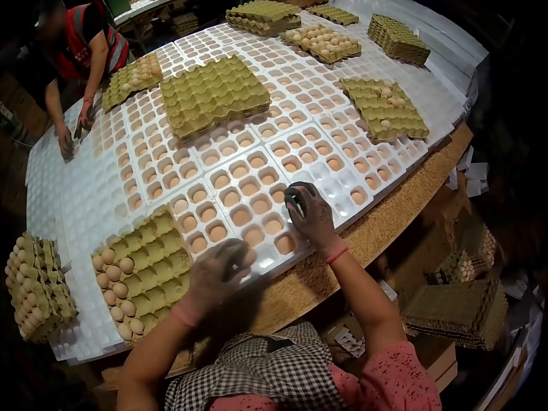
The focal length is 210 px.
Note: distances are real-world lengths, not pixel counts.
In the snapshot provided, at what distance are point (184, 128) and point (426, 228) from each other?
1713 mm

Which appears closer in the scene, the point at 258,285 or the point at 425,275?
the point at 258,285

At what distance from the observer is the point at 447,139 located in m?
0.74

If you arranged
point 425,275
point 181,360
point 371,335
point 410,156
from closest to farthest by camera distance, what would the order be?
point 371,335 → point 181,360 → point 410,156 → point 425,275

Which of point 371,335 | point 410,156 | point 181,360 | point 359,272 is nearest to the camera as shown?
point 371,335

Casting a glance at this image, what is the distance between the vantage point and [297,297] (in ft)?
1.73

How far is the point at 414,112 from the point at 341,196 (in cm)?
50.3

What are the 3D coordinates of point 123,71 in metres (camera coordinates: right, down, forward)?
(-0.697, -0.640, 0.644)

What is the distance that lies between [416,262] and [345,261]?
1383 mm

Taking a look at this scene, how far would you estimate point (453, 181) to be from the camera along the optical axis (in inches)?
53.04

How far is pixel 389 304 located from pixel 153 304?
496mm

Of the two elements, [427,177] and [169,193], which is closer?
[169,193]

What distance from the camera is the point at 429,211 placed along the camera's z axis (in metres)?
1.33

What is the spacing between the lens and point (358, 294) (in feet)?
1.07

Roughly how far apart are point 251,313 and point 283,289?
0.11m

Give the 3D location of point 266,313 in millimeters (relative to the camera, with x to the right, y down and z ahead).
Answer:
(-17, 283, 502)

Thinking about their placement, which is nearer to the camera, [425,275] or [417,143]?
[417,143]

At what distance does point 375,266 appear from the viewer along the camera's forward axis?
48.60 inches

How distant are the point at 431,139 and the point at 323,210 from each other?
0.65 m

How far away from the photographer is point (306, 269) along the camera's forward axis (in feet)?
1.78

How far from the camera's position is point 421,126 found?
0.59m

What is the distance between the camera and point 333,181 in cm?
54.9

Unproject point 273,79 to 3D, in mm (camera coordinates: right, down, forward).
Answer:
(4, -457, 667)
